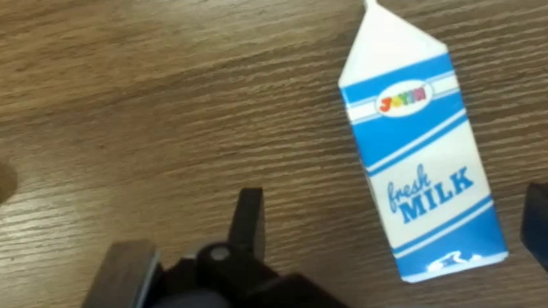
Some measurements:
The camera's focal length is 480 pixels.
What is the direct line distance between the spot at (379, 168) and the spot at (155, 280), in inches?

Looks like 3.4in.

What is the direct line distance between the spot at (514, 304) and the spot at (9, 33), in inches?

Looks like 10.6in.

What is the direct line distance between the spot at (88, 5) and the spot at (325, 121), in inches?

Looks like 4.8in.

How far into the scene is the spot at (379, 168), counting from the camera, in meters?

Depth: 0.164m.

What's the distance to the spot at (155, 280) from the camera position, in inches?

Somewhere near 4.2in.

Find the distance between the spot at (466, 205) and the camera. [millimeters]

It's roughly 157mm from the lens.

